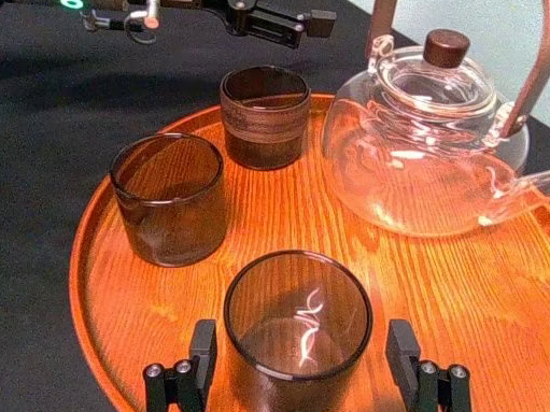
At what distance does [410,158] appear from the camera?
26.4 centimetres

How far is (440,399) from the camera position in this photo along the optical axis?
147 mm

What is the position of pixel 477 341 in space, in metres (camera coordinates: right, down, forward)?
(0.117, 0.079, 0.241)

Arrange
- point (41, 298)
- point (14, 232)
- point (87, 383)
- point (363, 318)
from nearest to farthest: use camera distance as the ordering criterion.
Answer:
1. point (363, 318)
2. point (87, 383)
3. point (41, 298)
4. point (14, 232)

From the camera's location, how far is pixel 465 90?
0.860 feet

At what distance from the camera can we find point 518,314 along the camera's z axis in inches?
10.00

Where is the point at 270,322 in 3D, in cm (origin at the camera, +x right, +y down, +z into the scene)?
(-0.2, 6.2, 22.5)

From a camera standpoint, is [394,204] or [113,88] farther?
[113,88]

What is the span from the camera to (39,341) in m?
0.24

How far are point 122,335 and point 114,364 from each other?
17mm

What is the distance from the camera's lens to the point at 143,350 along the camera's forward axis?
9.06 inches

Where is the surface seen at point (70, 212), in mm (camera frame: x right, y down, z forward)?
(-148, 5, 309)

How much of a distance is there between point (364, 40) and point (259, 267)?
45.6 cm

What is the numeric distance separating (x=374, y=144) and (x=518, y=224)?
0.13m

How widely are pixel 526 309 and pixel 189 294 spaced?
0.21 metres

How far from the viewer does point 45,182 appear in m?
0.33

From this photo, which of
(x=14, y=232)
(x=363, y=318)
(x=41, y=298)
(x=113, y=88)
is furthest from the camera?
(x=113, y=88)

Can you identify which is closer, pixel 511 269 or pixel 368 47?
pixel 511 269

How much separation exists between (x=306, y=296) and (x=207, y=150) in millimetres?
116

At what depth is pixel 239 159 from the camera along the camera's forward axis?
347 millimetres

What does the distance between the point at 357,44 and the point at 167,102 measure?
0.887ft

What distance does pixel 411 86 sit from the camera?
0.27m

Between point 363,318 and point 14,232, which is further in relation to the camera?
point 14,232
